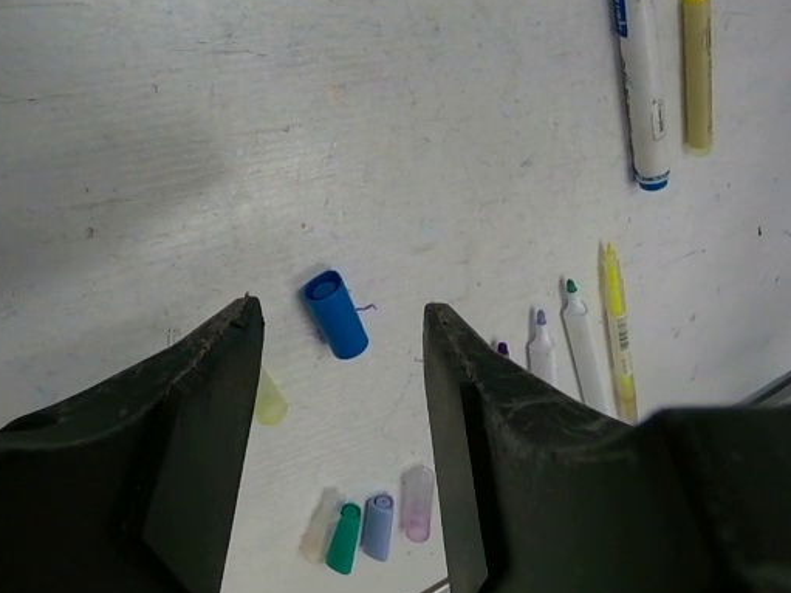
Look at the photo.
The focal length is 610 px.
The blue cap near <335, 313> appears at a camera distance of 216 millimetres.
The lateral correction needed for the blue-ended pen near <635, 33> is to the right.
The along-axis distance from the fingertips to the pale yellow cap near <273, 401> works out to 17 millimetres.
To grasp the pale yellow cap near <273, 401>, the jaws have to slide left.
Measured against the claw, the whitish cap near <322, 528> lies left.
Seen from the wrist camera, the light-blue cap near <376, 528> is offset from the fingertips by 13 millimetres to the right.
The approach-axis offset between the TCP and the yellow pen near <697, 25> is 172 millimetres.
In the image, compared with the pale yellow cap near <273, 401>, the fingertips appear higher.
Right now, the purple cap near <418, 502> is 184 millimetres from the gripper tips.
